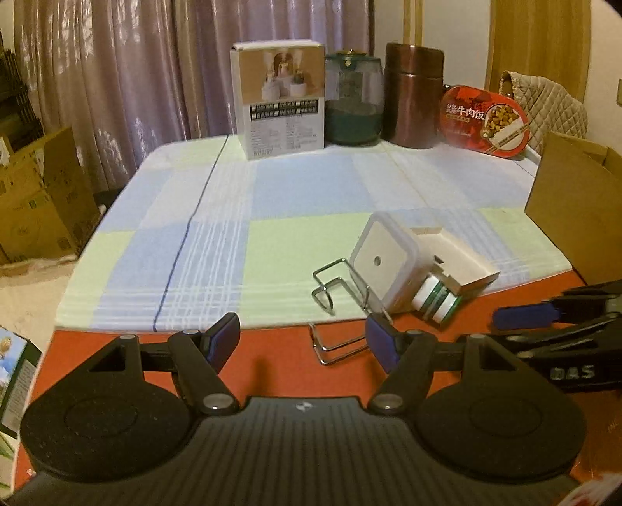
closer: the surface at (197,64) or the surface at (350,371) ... surface at (350,371)
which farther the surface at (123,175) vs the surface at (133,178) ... surface at (123,175)
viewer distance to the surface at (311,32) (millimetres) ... 1004
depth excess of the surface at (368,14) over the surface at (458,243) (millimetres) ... 691
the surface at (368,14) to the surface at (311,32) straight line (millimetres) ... 280
